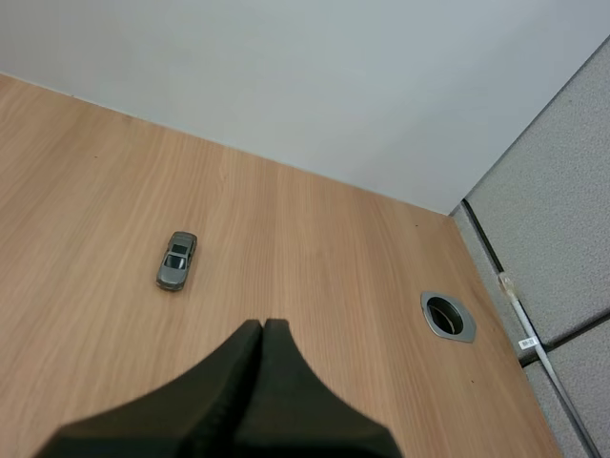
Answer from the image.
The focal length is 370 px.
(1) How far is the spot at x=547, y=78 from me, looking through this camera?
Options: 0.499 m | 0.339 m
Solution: 0.499 m
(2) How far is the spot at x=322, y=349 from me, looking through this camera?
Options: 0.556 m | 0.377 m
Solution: 0.377 m
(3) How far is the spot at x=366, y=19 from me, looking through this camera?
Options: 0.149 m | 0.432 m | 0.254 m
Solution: 0.432 m
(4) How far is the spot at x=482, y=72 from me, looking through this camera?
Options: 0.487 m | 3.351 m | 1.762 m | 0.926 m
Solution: 0.487 m
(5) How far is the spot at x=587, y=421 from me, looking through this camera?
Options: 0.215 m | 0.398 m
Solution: 0.398 m
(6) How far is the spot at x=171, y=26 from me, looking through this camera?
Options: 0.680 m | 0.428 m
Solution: 0.428 m
